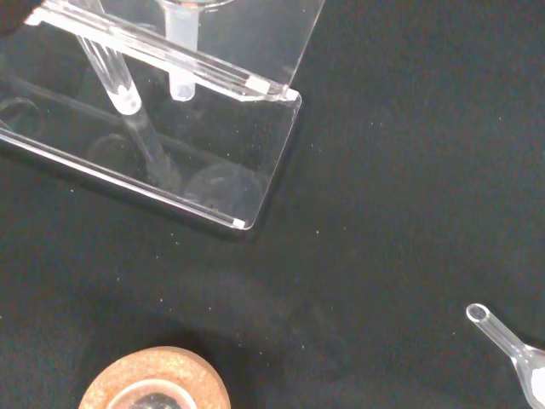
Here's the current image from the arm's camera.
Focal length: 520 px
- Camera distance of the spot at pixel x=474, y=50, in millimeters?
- 355 millimeters.
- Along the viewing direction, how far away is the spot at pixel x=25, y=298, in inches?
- 11.7 inches.
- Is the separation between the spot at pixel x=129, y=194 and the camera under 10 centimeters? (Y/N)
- N.
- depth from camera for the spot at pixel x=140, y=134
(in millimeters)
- 324 millimeters.
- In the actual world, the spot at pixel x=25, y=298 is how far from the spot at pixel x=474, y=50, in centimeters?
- 32.4 centimeters.
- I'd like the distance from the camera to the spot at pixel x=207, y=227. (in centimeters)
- 31.4 centimeters.
